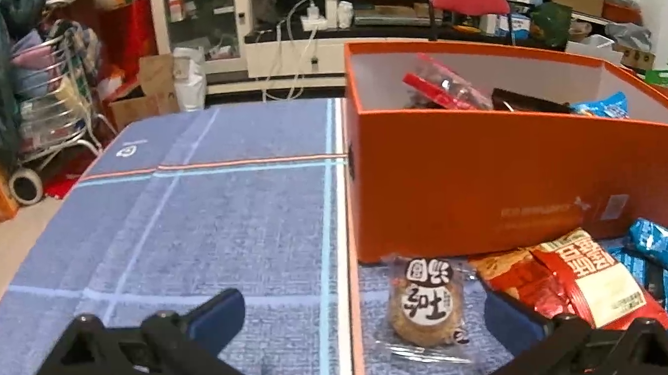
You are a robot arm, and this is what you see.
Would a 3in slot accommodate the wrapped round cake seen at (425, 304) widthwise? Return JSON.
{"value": true}

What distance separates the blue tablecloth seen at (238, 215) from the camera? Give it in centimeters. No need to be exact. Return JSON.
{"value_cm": 28}

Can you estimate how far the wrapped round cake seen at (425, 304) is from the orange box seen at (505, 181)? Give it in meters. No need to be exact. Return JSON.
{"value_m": 0.09}

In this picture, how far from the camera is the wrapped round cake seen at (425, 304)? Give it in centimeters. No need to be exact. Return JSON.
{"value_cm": 18}

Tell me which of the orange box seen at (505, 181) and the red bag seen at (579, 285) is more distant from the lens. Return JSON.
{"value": "orange box"}

